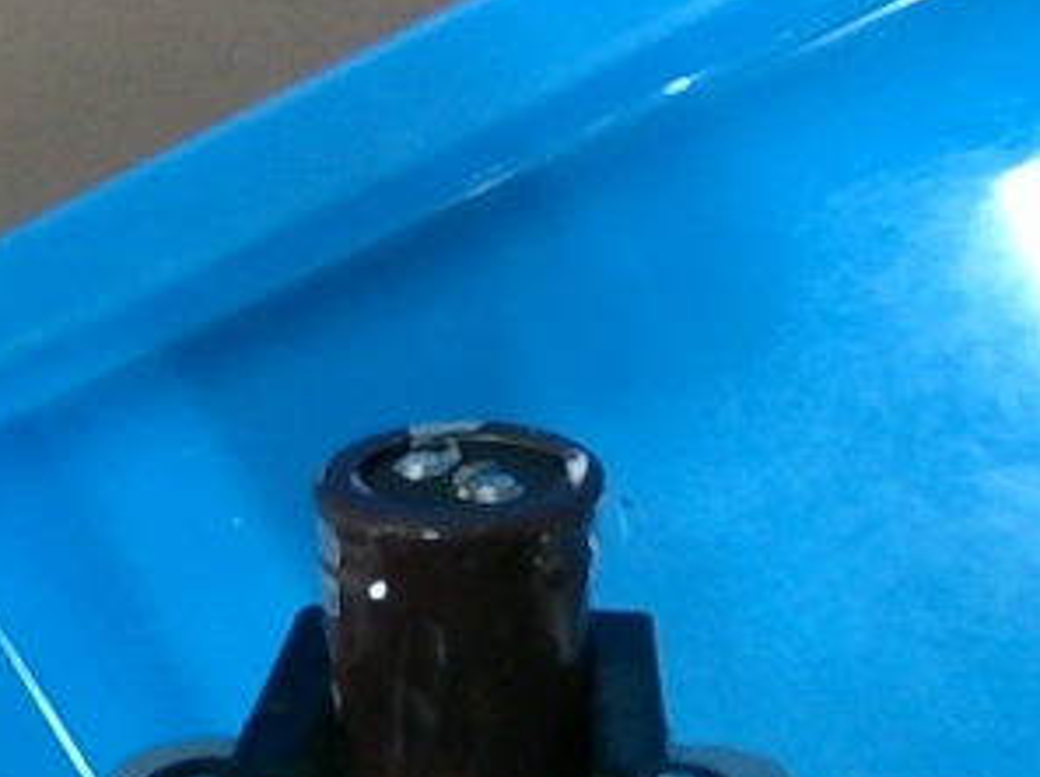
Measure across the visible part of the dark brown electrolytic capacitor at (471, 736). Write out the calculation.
True size ≈ 2.4 cm
Edge pixels: (344, 736), (583, 736)
Size in pixels = 583 - 344 = 239 px
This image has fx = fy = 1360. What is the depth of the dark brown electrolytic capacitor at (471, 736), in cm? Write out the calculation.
Distance = focal length · true size / size in pixels = 1360 · 2.4 / 239 = 13.7 cm
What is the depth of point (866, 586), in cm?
19.3
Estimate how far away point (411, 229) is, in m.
0.185
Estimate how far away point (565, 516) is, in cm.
13.5
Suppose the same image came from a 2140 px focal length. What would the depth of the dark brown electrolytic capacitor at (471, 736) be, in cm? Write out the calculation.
Distance = focal length · true size / size in pixels = 2140 · 2.4 / 239 = 21.5 cm
